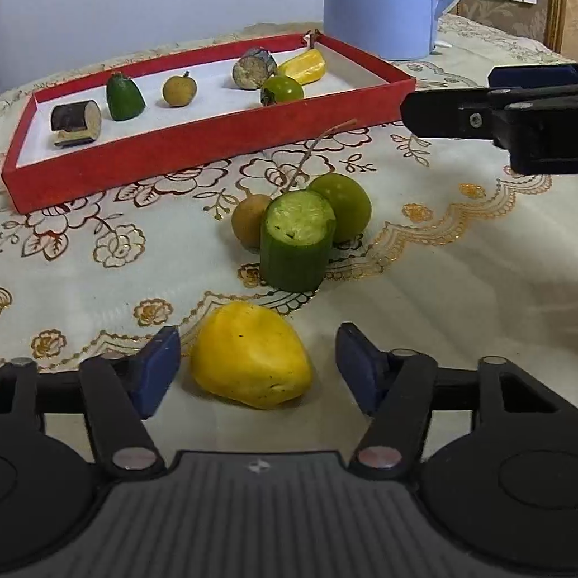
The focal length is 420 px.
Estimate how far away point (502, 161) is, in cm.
27.5
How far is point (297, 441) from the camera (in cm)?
13.4
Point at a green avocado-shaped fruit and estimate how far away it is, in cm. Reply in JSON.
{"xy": [126, 104], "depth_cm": 34.1}
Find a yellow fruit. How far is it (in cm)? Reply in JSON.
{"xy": [247, 356], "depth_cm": 13.7}
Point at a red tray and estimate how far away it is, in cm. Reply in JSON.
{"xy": [42, 174], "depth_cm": 23.8}
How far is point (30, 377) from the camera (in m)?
0.09
